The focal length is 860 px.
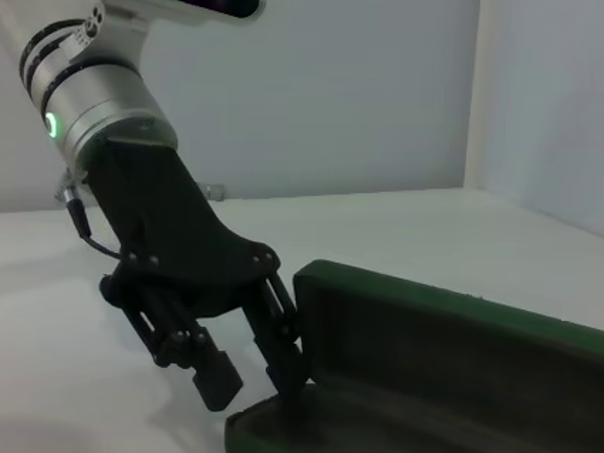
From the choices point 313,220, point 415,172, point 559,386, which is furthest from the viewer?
point 415,172

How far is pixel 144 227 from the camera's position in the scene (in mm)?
383

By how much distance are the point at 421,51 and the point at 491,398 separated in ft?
1.969

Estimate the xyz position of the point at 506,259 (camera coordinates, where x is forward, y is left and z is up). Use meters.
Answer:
(0.716, -0.170, -0.027)

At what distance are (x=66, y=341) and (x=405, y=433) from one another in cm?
22.8

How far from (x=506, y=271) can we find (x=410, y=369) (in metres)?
0.303

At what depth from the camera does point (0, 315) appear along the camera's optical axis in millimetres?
556

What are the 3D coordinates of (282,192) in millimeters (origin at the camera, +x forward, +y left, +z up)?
(913, 21, 36)

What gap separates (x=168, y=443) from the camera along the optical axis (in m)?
0.416

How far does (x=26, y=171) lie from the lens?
0.806m

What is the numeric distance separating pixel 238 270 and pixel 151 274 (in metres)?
0.042

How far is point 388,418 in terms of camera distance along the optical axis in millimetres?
411

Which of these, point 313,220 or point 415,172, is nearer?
point 313,220

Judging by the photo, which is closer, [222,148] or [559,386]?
[559,386]

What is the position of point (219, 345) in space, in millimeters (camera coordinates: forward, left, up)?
(527, 50, -73)

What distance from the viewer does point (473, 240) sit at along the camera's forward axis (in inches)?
30.30

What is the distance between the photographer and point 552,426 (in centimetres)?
36.7

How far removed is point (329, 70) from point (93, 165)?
0.514 m

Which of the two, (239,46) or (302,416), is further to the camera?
(239,46)

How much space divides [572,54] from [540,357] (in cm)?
51.9

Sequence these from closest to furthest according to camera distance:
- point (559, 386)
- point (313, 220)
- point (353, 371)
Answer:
point (559, 386) < point (353, 371) < point (313, 220)

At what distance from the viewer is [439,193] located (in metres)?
0.942

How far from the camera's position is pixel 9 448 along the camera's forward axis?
40.5 cm
